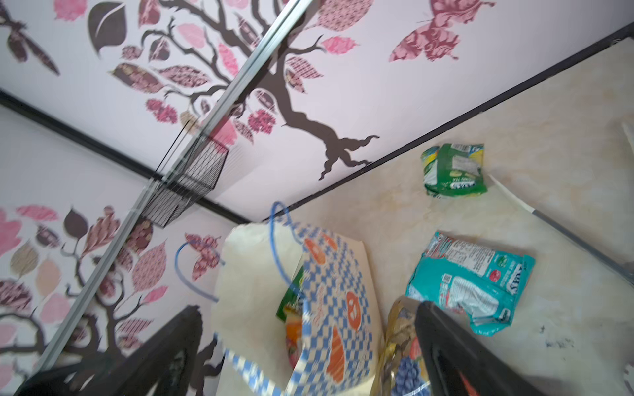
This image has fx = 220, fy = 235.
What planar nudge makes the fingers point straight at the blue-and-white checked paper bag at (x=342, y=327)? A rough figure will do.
right: 5 cm, down: 22 cm
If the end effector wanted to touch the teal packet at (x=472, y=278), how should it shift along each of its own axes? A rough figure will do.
right: 25 cm, down: 18 cm, forward: 19 cm
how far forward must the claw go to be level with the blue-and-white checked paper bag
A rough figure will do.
14 cm
